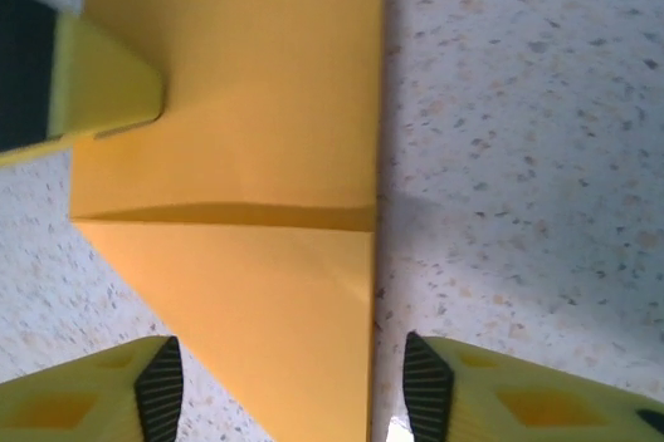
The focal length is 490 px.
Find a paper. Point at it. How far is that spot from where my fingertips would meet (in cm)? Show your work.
Where the fingertips would meet: at (293, 360), depth: about 9.3 cm
Paper: at (232, 207), depth: about 16.1 cm
Forward = object depth - fingertip depth = 16.1 - 9.3 = 6.8 cm
Right of the fingertips: about -1.9 cm
Down from the fingertips: about -2.5 cm
Straight-line distance = sqrt(forward^2 + right^2 + down^2) = sqrt(6.8^2 + (-1.9)^2 + (-2.5)^2) = 7.5 cm
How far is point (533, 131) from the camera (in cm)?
14.0
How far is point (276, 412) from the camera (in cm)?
16.1
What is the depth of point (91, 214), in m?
0.171
